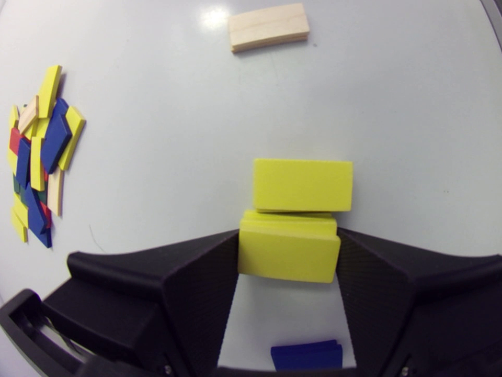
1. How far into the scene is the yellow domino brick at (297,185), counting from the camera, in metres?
Around 0.104 m.
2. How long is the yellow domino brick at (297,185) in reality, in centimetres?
Around 4.4 cm.
